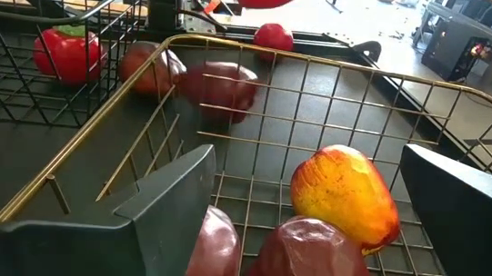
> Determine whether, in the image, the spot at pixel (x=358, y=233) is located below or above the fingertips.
Below.
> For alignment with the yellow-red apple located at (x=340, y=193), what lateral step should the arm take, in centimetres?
Right: 2.6 cm.
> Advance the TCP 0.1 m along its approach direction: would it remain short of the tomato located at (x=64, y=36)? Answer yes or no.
Yes.
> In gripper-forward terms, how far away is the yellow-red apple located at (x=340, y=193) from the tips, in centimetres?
8.4 cm.
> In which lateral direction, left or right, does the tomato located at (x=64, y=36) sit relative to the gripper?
Left.
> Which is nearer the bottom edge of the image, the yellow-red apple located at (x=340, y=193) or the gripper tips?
The yellow-red apple located at (x=340, y=193).
